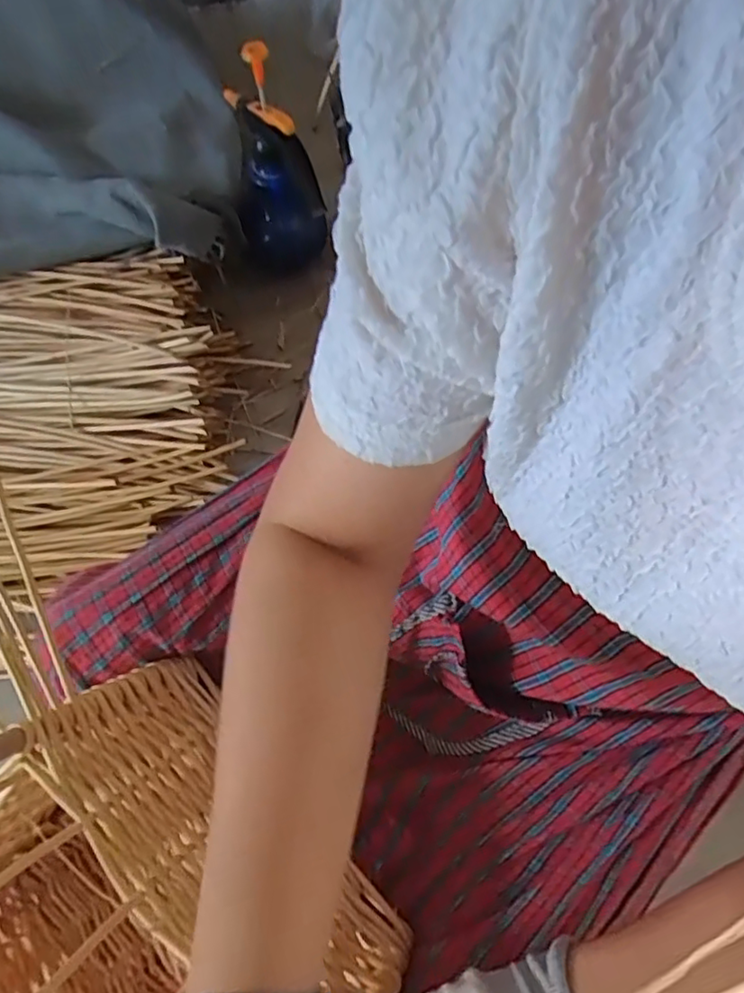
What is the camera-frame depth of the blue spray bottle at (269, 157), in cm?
88.9
